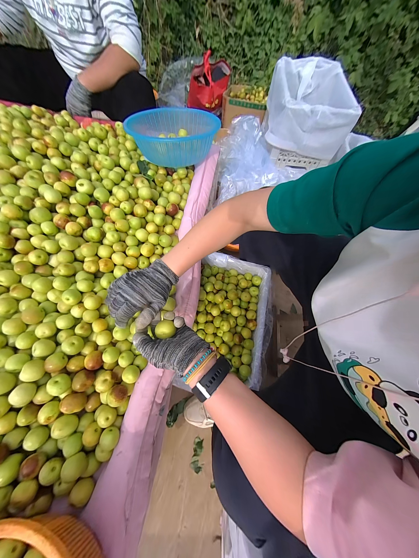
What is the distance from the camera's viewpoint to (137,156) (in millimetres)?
581

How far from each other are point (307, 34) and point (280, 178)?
60.44 inches

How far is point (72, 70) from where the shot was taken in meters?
0.775

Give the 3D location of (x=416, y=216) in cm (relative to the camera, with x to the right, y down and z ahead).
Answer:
(17.8, -5.3, 15.1)

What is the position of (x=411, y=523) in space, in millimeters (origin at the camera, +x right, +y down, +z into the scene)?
(160, 194, 140)

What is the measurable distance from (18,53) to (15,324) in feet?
3.777

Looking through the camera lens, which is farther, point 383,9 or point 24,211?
point 383,9

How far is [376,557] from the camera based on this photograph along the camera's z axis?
0.464 feet

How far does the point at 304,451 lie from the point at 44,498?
0.414 metres

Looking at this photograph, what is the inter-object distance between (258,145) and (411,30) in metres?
1.602

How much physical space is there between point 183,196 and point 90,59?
0.782 m

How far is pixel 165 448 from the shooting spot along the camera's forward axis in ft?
2.034

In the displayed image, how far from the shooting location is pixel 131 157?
22.34 inches

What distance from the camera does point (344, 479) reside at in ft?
0.586

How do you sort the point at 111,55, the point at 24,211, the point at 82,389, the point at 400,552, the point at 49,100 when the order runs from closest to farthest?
the point at 400,552 → the point at 82,389 → the point at 24,211 → the point at 111,55 → the point at 49,100

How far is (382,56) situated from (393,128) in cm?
49.7

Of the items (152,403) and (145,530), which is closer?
(152,403)

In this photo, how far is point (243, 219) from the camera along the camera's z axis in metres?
0.326

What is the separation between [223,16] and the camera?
4.458 feet

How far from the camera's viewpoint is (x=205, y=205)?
1.808 feet

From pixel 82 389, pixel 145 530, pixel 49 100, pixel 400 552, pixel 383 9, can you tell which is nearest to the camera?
pixel 400 552

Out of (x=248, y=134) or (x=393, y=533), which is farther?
(x=248, y=134)

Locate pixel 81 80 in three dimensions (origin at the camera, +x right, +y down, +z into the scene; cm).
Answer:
(-48.5, -74.9, 66.6)
